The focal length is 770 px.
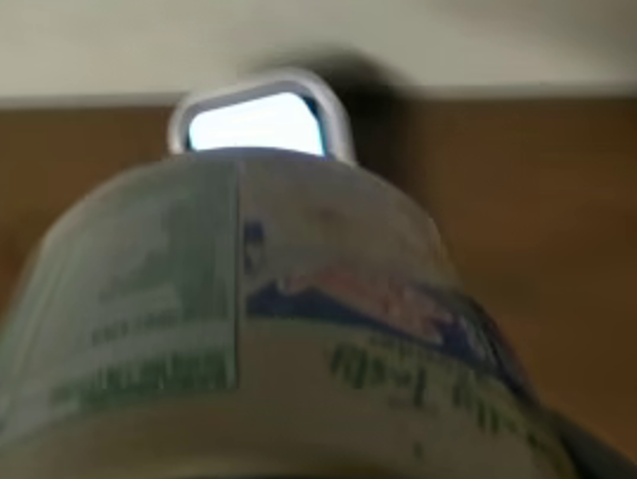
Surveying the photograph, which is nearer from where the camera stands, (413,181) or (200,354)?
(200,354)

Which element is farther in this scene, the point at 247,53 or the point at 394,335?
the point at 247,53

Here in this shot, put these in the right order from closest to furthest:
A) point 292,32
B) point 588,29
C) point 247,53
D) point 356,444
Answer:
point 356,444, point 588,29, point 292,32, point 247,53

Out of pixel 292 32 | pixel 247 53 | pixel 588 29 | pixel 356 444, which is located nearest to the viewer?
pixel 356 444

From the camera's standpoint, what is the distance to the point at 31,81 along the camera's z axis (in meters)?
0.502

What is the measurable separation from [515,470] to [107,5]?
0.380m

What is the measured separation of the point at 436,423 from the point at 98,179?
45.7 cm

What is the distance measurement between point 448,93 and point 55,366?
15.49 inches

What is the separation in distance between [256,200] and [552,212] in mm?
342

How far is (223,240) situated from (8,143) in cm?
49.8

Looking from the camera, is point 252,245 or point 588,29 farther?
point 588,29

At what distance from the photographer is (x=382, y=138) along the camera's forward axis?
44.4 cm

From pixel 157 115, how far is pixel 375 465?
1.511ft

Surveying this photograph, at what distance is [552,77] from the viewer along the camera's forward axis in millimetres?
413

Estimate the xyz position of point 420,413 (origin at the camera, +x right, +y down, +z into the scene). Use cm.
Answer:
(0.8, 1.4, 6.6)

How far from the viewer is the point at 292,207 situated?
3.40 inches

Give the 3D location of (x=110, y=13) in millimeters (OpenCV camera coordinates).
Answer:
(-113, -123, 403)

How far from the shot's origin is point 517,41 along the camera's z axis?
38.4cm

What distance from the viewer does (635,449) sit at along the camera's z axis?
362mm

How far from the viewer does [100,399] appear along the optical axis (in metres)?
0.064

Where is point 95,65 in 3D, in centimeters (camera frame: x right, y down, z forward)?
(-14.0, -10.9, 46.6)

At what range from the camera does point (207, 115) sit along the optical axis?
372 mm

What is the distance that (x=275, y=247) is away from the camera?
7.9 cm
